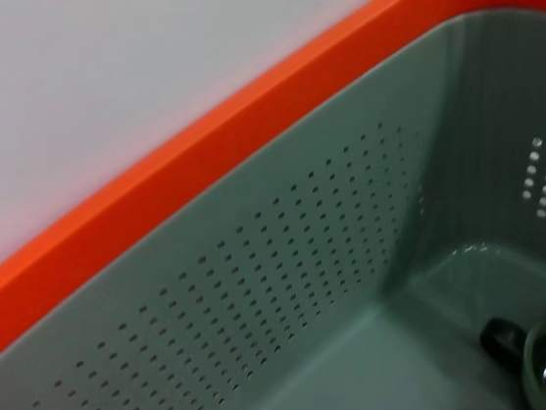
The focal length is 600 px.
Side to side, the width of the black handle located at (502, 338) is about 0.024 m.
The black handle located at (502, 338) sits 0.324 m from the camera.
